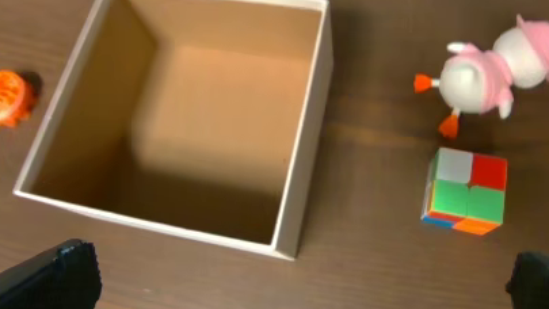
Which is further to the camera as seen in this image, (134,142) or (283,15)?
(134,142)

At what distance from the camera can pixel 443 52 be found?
400 millimetres

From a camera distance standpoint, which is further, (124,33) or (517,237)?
(124,33)

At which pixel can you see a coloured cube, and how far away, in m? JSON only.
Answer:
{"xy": [466, 190], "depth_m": 0.313}

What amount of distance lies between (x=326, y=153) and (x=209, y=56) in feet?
0.51

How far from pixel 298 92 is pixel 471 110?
0.15 metres

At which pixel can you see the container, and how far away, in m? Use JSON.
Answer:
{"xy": [218, 118], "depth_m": 0.416}

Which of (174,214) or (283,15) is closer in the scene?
(283,15)

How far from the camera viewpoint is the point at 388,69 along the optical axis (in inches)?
15.91

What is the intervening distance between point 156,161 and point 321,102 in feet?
0.53

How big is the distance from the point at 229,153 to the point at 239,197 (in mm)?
41

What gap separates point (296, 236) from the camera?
349 mm

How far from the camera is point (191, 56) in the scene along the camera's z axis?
0.44 metres

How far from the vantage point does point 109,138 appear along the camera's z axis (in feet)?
1.31

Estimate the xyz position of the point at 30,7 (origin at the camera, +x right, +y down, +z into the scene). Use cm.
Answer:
(-27.1, -16.5, 49.2)

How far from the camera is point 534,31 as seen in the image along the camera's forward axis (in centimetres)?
33.7

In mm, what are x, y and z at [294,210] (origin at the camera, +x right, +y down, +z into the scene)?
(16, 41, 328)

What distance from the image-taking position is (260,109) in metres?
0.41

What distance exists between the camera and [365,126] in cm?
39.1
